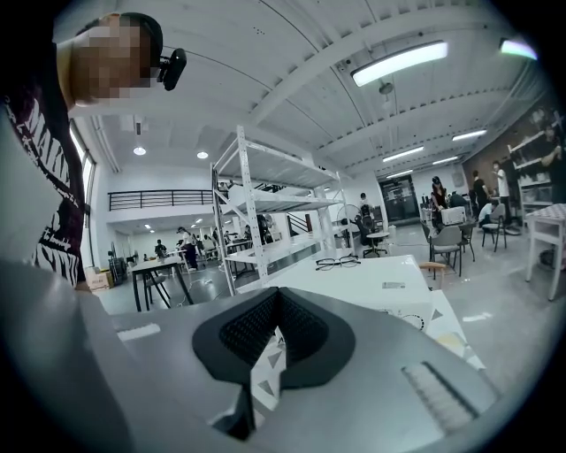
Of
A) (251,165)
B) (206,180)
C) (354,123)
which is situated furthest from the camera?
(206,180)

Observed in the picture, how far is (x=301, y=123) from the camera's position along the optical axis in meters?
2.025

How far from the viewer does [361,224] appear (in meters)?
3.201

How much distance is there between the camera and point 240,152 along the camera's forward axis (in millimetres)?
848

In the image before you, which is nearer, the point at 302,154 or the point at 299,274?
the point at 299,274

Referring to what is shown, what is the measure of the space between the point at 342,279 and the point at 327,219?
7.620ft

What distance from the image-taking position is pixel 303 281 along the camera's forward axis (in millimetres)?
368

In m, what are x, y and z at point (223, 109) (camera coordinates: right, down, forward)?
(-0.754, -1.460, 1.326)

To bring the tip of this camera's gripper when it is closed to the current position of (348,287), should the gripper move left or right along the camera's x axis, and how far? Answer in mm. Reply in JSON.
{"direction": "right", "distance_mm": 163}

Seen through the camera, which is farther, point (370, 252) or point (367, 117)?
point (370, 252)

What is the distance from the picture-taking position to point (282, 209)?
1712mm

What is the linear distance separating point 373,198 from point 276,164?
4.744 m

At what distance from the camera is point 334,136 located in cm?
252.3

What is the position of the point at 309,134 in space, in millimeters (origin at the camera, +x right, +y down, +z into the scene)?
(569, -1790, 2404)

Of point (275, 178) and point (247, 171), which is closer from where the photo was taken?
point (247, 171)

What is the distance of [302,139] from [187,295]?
10.843 ft

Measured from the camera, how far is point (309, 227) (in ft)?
18.566

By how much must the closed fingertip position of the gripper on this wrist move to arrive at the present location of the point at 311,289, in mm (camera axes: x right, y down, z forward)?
(82, 116, 206)

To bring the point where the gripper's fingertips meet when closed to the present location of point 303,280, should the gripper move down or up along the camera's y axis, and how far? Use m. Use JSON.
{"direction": "down", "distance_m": 0.117}

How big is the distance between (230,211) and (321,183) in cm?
176.8

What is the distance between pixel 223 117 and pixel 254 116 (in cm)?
45.1

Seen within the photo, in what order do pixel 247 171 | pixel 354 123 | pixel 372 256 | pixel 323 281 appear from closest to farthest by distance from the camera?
pixel 323 281 < pixel 247 171 < pixel 354 123 < pixel 372 256

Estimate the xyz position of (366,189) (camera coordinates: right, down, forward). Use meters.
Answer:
(3.247, -1.272, 4.559)

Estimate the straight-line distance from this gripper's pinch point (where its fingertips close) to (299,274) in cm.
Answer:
34.5

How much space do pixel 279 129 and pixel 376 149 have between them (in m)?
3.060

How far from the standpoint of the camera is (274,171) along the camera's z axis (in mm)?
1475

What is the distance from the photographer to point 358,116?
73.64 inches
